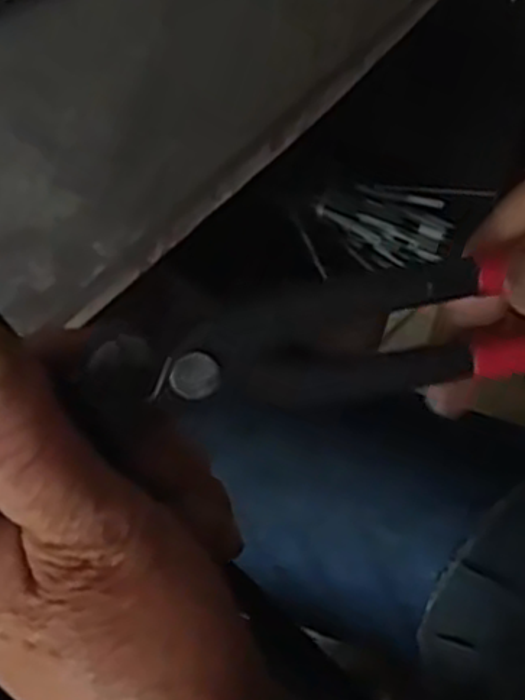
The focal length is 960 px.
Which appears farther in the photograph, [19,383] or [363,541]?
[363,541]

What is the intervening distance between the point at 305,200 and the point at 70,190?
90.1cm

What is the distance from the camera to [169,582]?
0.22m

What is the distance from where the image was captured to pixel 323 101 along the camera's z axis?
409 millimetres

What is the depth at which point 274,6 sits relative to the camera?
0.41 metres

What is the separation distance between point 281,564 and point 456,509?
0.316ft

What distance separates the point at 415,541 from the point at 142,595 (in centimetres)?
28.3

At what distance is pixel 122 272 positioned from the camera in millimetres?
362

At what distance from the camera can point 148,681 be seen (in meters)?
0.22

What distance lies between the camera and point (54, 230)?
0.36m

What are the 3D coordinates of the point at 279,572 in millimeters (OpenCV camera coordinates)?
(10, 114, 509)

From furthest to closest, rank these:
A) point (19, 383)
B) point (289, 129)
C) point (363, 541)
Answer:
point (363, 541), point (289, 129), point (19, 383)

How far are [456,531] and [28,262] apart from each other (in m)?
0.25

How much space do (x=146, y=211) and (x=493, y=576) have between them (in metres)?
0.24

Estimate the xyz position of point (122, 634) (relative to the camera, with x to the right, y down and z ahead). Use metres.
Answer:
(-0.030, 0.061, 0.216)

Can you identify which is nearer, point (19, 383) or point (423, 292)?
point (19, 383)

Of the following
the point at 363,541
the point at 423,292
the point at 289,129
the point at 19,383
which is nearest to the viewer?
the point at 19,383

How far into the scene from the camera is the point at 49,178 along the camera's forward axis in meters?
0.37

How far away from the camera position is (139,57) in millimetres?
391

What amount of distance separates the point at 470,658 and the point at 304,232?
0.82 metres

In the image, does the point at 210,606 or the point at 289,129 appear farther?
the point at 289,129

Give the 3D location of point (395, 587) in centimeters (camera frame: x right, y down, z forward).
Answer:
(6.7, 11.8, 48.7)

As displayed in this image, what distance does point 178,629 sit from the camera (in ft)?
0.72
